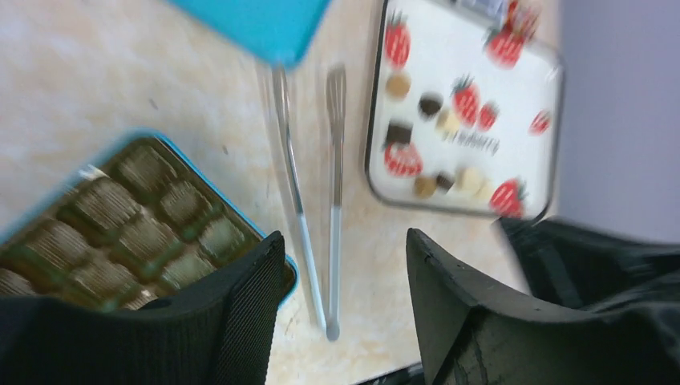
Query: what's the real distance the spot at <216, 48> to the spot at <367, 116>
[A] 68.0 cm
[B] 17.5 cm
[C] 34.5 cm
Result: [B]
Query: The spot at <22, 326> and the spot at <453, 222>: how much farther off is the second one?
[A] 77.8 cm
[B] 135.2 cm
[C] 44.8 cm
Result: [C]
Query: How far away from the viewer does the spot at <412, 246> sit?
[A] 21.7 cm
[B] 13.3 cm
Result: [B]
Query: what's the real distance the spot at <453, 222> to the spot at <22, 326>
[A] 33.1 cm
[B] 48.4 cm
[C] 70.6 cm
Result: [B]
Query: Out of the spot at <216, 48> and the spot at <367, 116>, which one is the farther away?
[A] the spot at <367, 116>
[B] the spot at <216, 48>
Result: [A]
Query: The spot at <406, 310> is how far from the spot at <412, 246>?
[A] 11.4 cm
[B] 34.6 cm
[C] 19.9 cm
Result: [B]
Query: depth from camera for the spot at <380, 60>
[A] 70.1 cm
[B] 22.8 cm
[C] 122.8 cm
[D] 40.0 cm
Result: [D]
Query: Guess how far the spot at <406, 310> is from the lens.
[A] 21.3 cm
[B] 10.1 cm
[C] 94.4 cm
[D] 44.8 cm
Result: [D]
